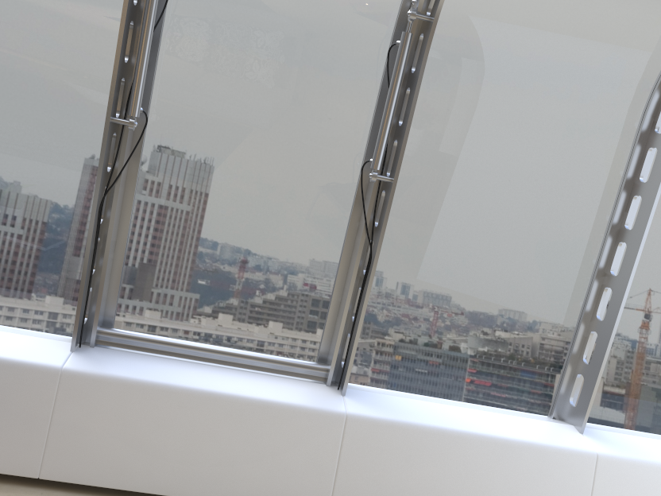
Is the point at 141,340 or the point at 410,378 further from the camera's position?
the point at 410,378

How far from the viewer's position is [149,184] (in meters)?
4.06

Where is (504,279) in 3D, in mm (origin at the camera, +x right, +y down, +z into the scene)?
(1095, 197, 4396)

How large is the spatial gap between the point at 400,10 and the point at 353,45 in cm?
32

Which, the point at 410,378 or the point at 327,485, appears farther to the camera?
the point at 410,378

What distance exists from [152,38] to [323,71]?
3.10 feet

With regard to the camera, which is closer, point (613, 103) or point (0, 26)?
point (0, 26)

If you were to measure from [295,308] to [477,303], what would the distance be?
3.76 feet

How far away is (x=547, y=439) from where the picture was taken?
13.7 ft

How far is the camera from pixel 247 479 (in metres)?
3.82

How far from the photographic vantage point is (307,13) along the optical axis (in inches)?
154

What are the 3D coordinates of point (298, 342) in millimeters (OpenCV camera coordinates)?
(-199, 588, 4366)

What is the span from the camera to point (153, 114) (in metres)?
3.97

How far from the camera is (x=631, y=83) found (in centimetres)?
416

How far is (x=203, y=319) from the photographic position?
428cm

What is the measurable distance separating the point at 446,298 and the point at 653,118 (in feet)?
5.42

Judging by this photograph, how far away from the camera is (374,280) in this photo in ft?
14.2

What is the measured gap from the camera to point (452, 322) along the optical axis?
4432 millimetres

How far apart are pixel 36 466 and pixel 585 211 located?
345cm

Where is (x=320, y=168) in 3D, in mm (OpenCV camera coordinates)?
(-58, -467, 4129)

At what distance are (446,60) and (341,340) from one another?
178 cm
